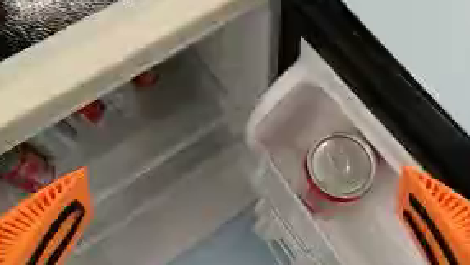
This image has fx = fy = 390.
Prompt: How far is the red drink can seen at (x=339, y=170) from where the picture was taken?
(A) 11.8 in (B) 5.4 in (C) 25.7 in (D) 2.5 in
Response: A

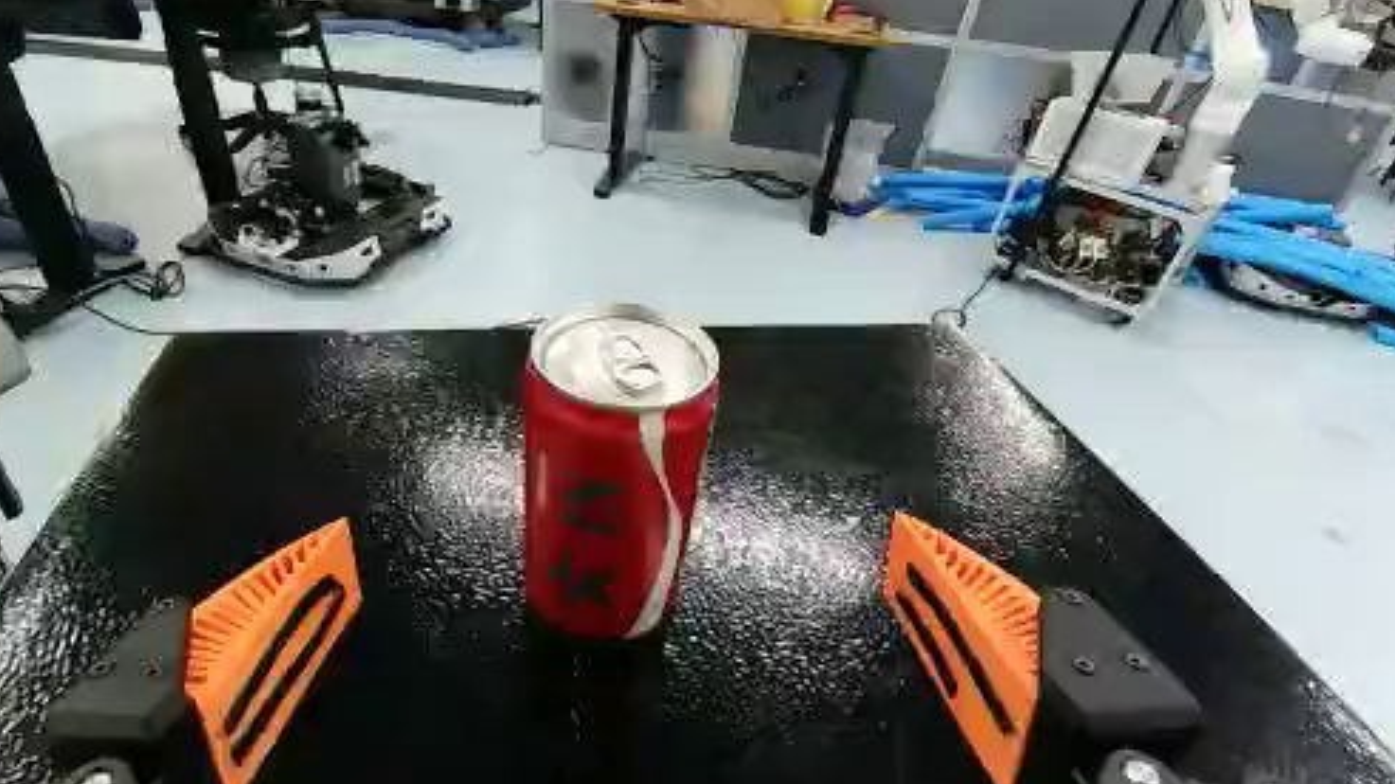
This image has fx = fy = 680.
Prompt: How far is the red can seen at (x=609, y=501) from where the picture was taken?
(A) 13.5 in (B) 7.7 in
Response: B

